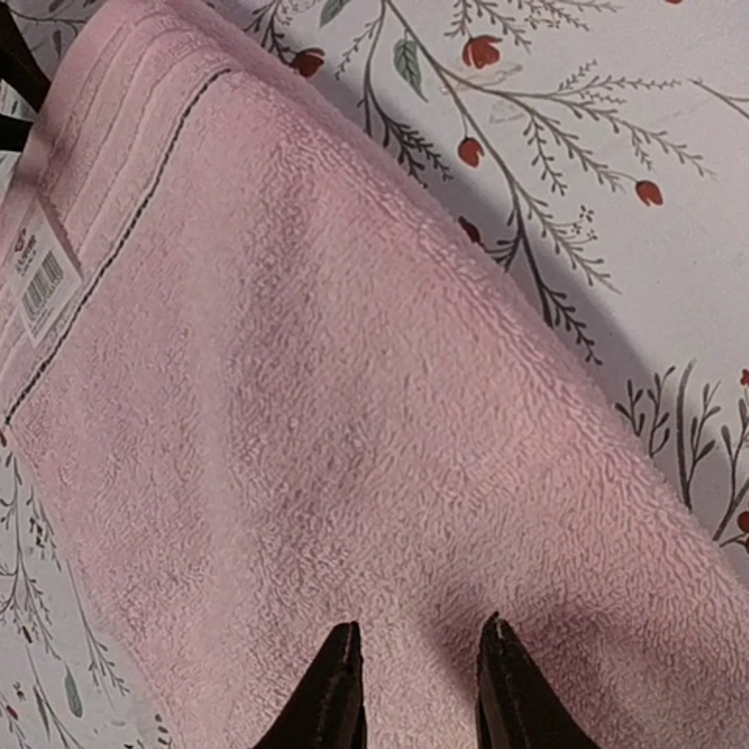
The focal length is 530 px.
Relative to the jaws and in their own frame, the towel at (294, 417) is 3 centimetres left, 3 centimetres up and 3 centimetres forward.
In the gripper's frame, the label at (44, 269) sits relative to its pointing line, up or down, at 6 centimetres up.
